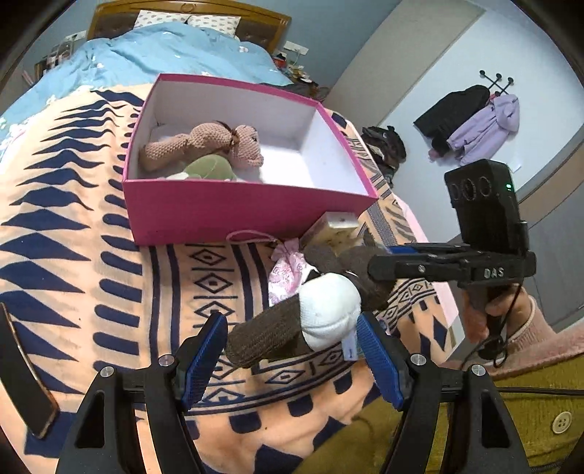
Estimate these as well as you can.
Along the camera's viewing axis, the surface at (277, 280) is 9.8 inches out.
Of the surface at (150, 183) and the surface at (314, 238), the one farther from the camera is the surface at (314, 238).
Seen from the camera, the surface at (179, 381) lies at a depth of 2.5 inches.
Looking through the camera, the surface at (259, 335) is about 5.7 inches away.
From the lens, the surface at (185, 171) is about 8.7 inches away.
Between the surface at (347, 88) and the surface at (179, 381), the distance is 101.8 inches.
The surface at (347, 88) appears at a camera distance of 71.1 inches.
